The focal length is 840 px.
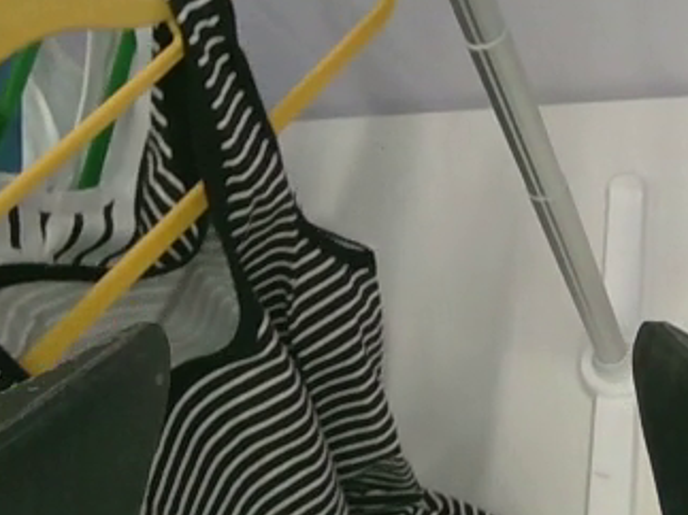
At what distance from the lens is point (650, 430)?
136mm

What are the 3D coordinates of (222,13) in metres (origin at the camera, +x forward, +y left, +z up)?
(0.359, 0.052, 0.105)

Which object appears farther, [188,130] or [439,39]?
[439,39]

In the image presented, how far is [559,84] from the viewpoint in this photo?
822 mm

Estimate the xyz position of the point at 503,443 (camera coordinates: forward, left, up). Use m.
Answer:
(0.662, -0.128, -0.148)

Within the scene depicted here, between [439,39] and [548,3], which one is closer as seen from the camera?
[548,3]

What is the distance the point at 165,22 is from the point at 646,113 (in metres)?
0.57

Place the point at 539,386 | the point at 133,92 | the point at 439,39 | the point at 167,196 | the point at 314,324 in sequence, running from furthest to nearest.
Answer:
the point at 439,39, the point at 539,386, the point at 314,324, the point at 167,196, the point at 133,92

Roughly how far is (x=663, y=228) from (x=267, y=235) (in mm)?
451

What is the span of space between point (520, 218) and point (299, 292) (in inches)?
16.09

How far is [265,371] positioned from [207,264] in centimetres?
5.6

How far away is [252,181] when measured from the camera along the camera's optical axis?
1.254 feet

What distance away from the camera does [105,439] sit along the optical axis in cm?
12.1

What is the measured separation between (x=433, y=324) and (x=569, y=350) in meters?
0.12

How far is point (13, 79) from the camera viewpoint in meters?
0.41

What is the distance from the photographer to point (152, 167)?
38.1cm

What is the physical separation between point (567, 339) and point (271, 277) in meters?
0.37

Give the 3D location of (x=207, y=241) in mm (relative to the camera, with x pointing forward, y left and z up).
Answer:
(396, 63, 8)

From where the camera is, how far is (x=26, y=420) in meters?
0.10

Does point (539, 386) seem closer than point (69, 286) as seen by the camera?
No

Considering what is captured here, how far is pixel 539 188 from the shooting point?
46.0cm

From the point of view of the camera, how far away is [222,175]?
14.73 inches

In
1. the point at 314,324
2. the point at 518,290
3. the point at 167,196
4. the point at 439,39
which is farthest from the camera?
the point at 439,39
